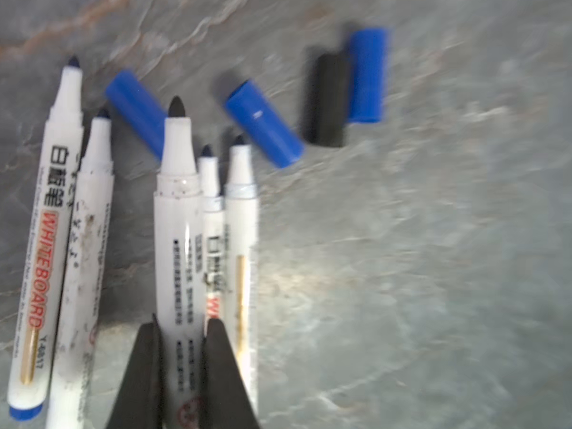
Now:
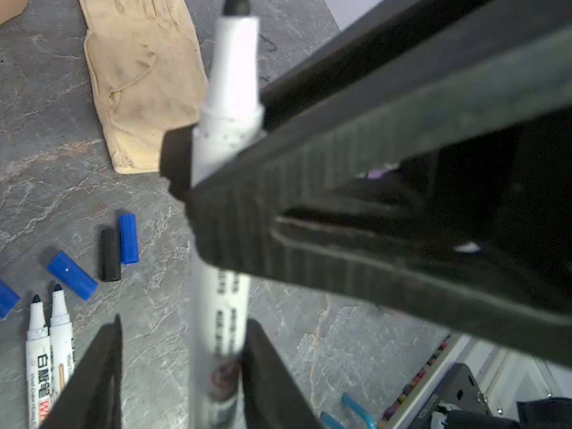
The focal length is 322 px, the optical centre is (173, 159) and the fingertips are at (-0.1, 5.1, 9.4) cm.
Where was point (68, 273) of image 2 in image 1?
[257, 121]
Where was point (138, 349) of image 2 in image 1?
[347, 257]
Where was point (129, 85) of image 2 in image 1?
out of view
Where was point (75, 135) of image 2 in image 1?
out of view
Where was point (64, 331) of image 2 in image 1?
[247, 210]
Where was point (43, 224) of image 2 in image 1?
[221, 31]
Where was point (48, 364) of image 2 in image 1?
[222, 250]
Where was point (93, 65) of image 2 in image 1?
out of view
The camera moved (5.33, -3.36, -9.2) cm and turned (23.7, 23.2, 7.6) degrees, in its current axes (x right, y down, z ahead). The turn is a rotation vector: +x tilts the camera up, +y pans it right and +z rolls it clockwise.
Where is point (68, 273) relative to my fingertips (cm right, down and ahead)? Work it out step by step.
In image 1: (257, 121)
Lens distortion: small
Corrected for the turn = (257, 121) rotated by (-23.7, -23.2, -7.6) degrees = (127, 256)
Disparity in x = 127 - 68 = 59 px
Pixels from centre = 127 - 173 = -46 px
Depth = (focal length × move right - pixels from centre × move ahead) / disparity = (322 × 5.33 - (-46) × (-9.2)) / 59 = (1716.26 - 423.2) / 59 = 1293.06 / 59 = 21.9 cm
Right of the camera ≈ -7.2 cm
Down from the camera ≈ 7.3 cm
Offset = (right, down, depth) - fingertips = (-7.2, 7.3, 21.9) - (-0.1, 5.1, 9.4) = (-7.1, 2.2, 12.5) cm
Would the fingertips close on that exact spot? no
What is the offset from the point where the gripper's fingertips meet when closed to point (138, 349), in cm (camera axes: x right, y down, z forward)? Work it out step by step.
In image 1: (347, 257)
Lens distortion: small
Corrected for the turn = (347, 257) rotated by (-23.7, -23.2, -7.6) degrees = (241, 386)
Disparity in x = 241 - 138 = 103 px
Pixels from centre = 241 - 173 = 68 px
Depth = (focal length × move right - pixels from centre × move ahead) / disparity = (322 × 5.33 - 68 × (-9.2)) / 103 = (1716.26 - (-625.6)) / 103 = 2341.86 / 103 = 22.7 cm
Right of the camera ≈ -2.6 cm
Down from the camera ≈ 12.5 cm
Offset = (right, down, depth) - fingertips = (-2.6, 12.5, 22.7) - (-0.1, 5.1, 9.4) = (-2.5, 7.4, 13.3) cm
Would the fingertips close on that exact spot? no
